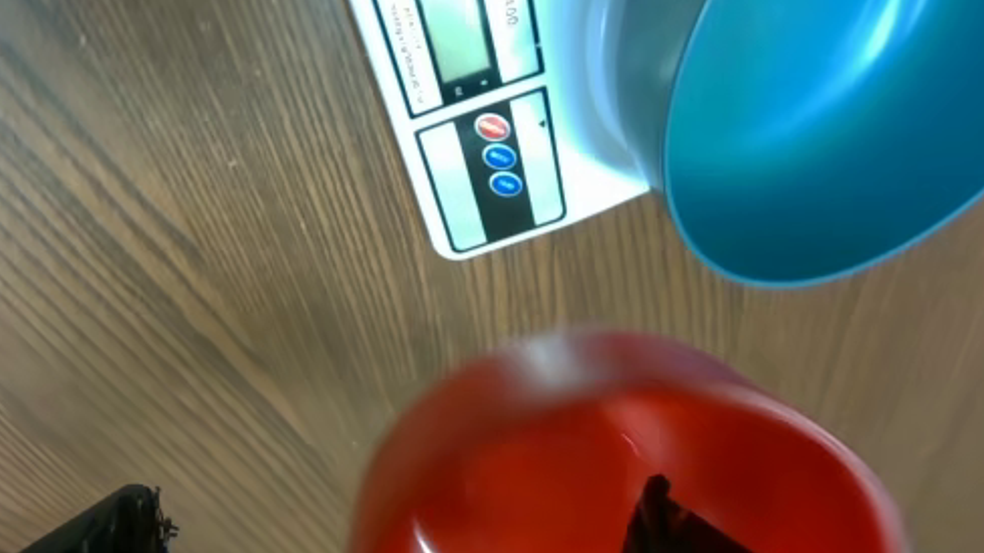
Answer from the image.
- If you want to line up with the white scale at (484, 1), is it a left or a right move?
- right
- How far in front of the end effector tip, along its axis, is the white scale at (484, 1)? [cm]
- 18.9 cm
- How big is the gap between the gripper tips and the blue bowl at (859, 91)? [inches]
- 11.4 in
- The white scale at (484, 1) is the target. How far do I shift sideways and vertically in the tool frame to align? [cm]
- right 3.0 cm and up 6.3 cm
